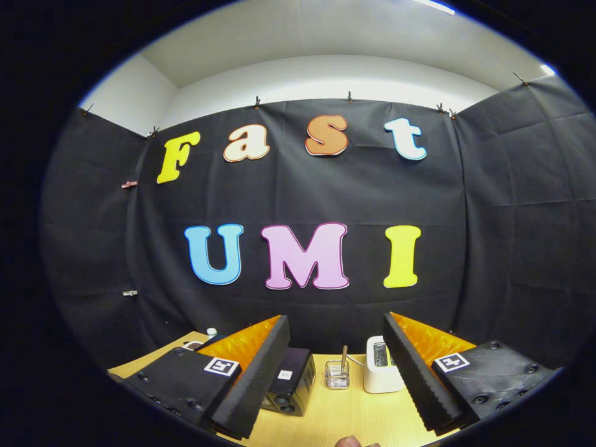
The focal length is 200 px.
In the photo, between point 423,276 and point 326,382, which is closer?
point 326,382

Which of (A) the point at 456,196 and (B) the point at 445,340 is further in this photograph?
(A) the point at 456,196

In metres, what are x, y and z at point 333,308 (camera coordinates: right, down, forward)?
(0.139, 0.424, 0.801)

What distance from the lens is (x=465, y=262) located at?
72.5 centimetres

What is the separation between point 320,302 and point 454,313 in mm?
704

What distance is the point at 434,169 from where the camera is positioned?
2.646 feet

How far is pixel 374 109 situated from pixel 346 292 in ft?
3.59

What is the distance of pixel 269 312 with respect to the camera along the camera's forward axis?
33.48 inches

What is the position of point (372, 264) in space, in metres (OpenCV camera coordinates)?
(0.309, 0.200, 0.795)

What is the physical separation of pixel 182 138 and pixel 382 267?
4.689ft

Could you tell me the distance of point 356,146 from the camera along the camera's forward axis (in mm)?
878

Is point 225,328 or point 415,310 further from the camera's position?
point 225,328

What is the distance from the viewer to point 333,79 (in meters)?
1.00

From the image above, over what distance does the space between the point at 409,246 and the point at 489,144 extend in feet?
2.51

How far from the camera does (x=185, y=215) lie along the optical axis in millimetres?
971

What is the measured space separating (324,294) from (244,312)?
410 mm

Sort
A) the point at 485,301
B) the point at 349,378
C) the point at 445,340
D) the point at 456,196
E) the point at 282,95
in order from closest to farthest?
1. the point at 445,340
2. the point at 349,378
3. the point at 485,301
4. the point at 456,196
5. the point at 282,95

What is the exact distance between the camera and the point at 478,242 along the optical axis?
2.210 feet

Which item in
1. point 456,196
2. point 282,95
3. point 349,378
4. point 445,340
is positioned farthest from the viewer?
point 282,95

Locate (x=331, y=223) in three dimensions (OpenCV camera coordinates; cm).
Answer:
(13.7, -0.2, 84.1)

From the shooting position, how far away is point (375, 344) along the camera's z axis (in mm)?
503

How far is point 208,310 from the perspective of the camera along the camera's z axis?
91.3 cm

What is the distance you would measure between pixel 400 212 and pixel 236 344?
34.16 inches
